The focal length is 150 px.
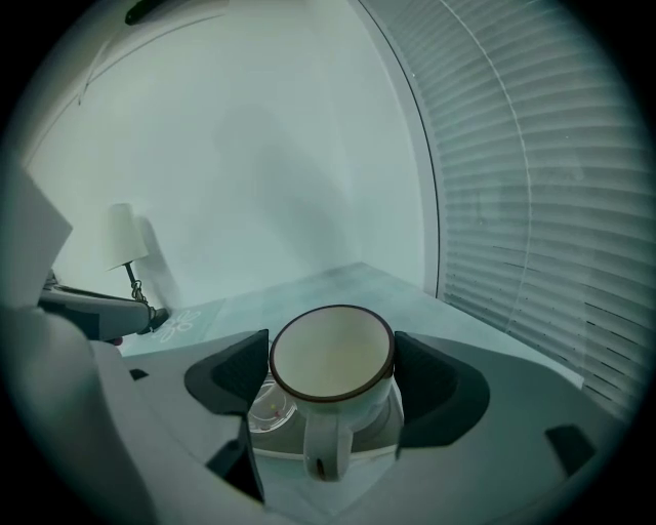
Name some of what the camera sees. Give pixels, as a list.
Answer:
- tray (377, 443)

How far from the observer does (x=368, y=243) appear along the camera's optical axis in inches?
18.59

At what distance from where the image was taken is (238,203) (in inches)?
15.58

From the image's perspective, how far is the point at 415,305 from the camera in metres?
0.26

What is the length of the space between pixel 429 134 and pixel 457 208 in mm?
143

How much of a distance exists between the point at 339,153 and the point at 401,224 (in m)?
0.32

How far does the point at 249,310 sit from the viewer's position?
0.35 meters

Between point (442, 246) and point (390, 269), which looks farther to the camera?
point (390, 269)

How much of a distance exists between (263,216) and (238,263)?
0.524 ft

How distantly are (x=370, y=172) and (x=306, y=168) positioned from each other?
0.19 meters

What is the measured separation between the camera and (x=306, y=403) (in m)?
0.06

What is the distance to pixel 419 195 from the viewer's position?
260 millimetres

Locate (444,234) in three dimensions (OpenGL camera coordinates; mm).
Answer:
(216, 48, -248)

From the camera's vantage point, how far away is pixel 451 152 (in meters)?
0.19

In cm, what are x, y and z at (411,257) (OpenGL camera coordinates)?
(18.6, 0.4, -32.3)

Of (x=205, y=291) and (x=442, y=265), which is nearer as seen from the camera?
(x=442, y=265)

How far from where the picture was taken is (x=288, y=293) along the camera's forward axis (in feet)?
1.32

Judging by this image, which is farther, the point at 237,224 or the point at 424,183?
the point at 237,224
